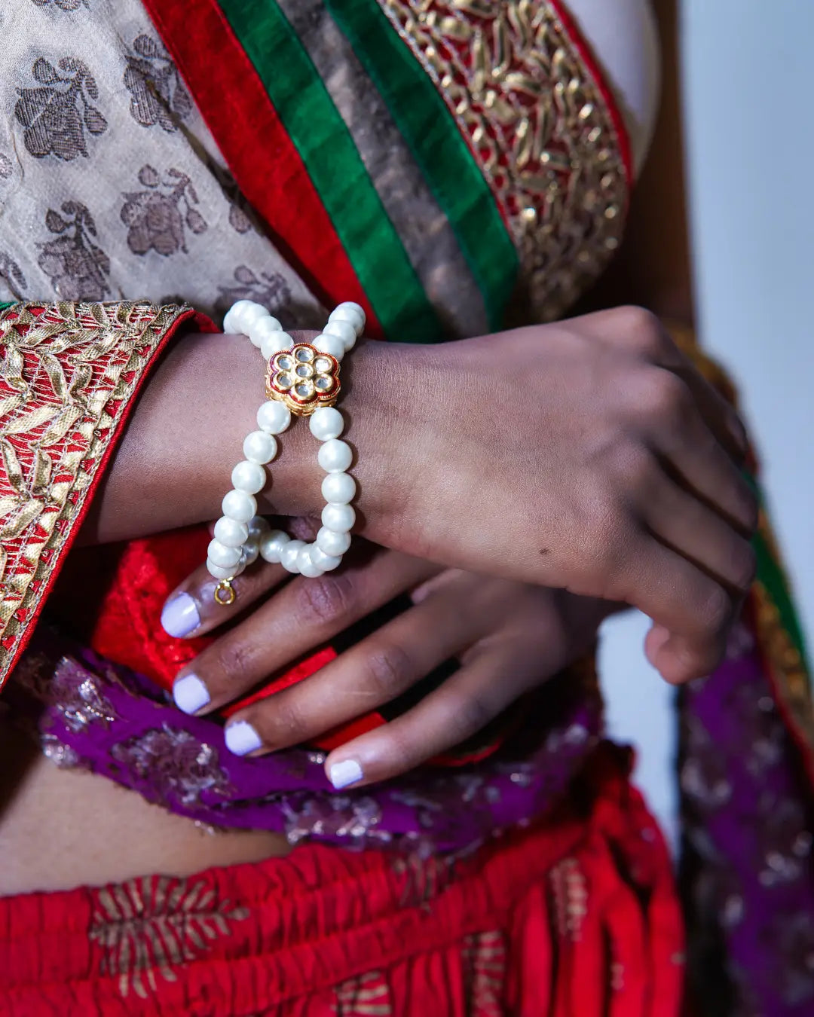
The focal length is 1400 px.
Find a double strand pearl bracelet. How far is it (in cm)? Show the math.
Location: (249, 477)
Opposite edges: (231, 602), (338, 306)
Apparent span = √((338 − 231)² + (602 − 306)²) = 315 px
Physical span ≈ 8.5 cm
Depth = focal length × physical span ÷ apparent span = 1400 × 8.5 ÷ 315 = 37.8 cm
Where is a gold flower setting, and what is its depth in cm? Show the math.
Location: (303, 378)
Opposite edges: (266, 374), (339, 383)
Apparent span = √((339 − 266)² + (383 − 374)²) = 74 px
Physical span ≈ 2.0 cm
Depth = focal length × physical span ÷ apparent span = 1400 × 2.0 ÷ 74 = 37.8 cm
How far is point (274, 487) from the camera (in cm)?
38.0
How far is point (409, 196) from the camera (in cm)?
45.6
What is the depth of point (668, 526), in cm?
41.1
